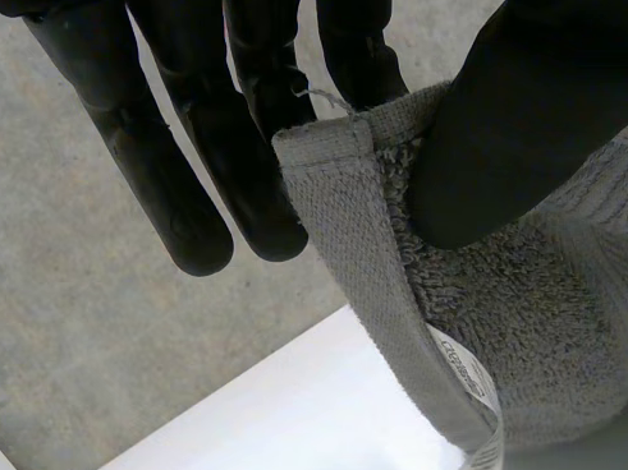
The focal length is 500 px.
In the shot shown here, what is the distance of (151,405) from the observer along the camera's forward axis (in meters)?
0.653

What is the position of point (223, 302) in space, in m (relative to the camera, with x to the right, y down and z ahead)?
(-0.121, 0.090, 0.674)

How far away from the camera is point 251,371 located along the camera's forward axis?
665 millimetres

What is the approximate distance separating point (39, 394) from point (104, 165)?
0.967 ft

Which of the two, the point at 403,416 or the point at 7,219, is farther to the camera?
the point at 7,219

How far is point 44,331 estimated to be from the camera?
0.621 m

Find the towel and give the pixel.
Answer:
(564, 302)

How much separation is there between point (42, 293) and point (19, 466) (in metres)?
0.218

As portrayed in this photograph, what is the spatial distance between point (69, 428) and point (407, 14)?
72.1cm

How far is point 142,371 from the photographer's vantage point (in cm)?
65.0

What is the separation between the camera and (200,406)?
64.7 centimetres

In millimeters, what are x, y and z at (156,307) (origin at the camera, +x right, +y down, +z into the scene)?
(-203, 94, 653)

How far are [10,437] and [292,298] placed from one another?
38.7 cm

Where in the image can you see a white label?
[468,468]

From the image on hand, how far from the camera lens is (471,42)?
0.756 meters

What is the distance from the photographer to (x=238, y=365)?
0.679 meters

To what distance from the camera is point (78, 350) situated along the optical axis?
631 millimetres
